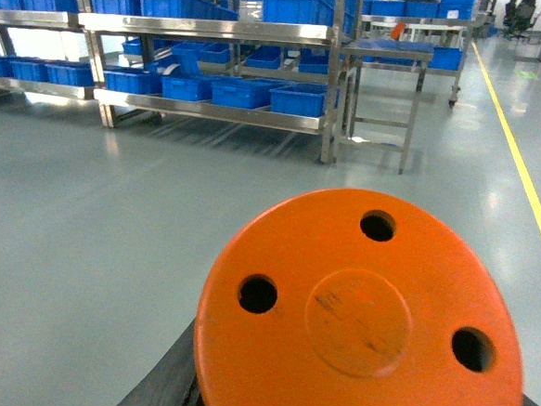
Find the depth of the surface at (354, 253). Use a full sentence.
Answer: The photo places the surface at (354, 253) at a depth of 3 inches.
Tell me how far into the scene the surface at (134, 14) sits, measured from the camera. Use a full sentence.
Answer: By my estimate, the surface at (134, 14) is 101 inches from the camera.
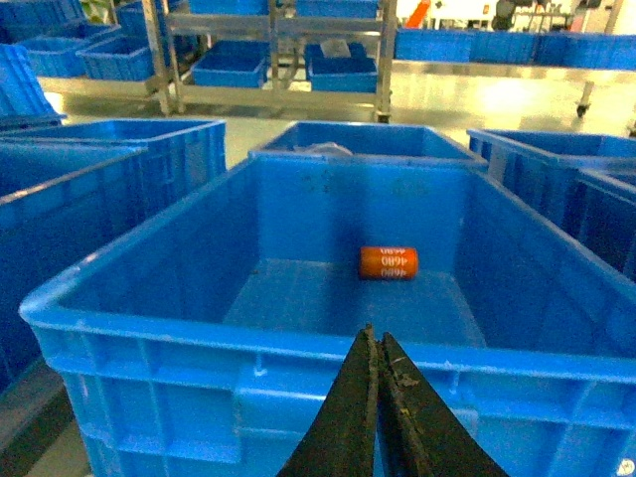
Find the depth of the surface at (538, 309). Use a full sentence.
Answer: The photo places the surface at (538, 309) at a depth of 13 inches.
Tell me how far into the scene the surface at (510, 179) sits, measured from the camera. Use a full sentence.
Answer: By my estimate, the surface at (510, 179) is 29 inches from the camera.
